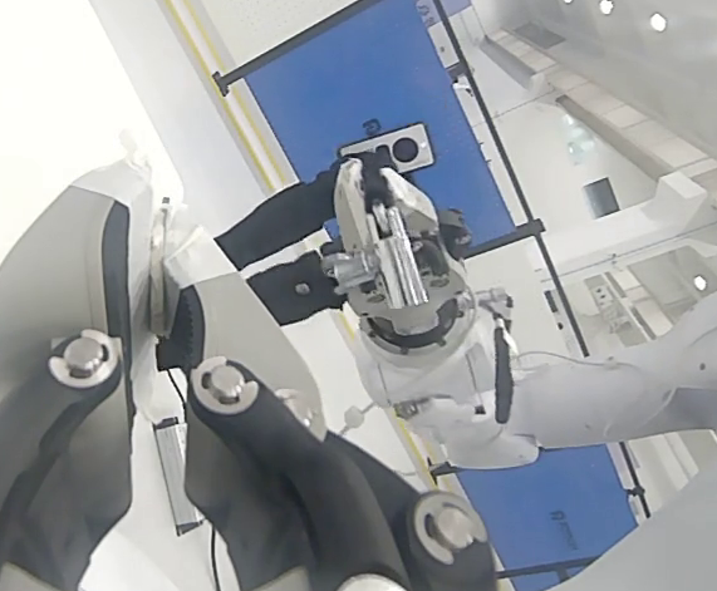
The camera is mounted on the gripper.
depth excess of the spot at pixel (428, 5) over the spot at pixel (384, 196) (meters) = 2.61
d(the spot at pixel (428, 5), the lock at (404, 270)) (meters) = 2.96
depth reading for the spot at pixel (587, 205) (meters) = 7.00
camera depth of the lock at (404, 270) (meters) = 0.33
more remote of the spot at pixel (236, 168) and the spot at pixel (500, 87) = spot at pixel (500, 87)
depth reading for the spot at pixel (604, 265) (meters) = 6.57
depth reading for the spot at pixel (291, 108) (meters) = 3.25
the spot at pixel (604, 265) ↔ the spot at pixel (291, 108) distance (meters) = 4.27
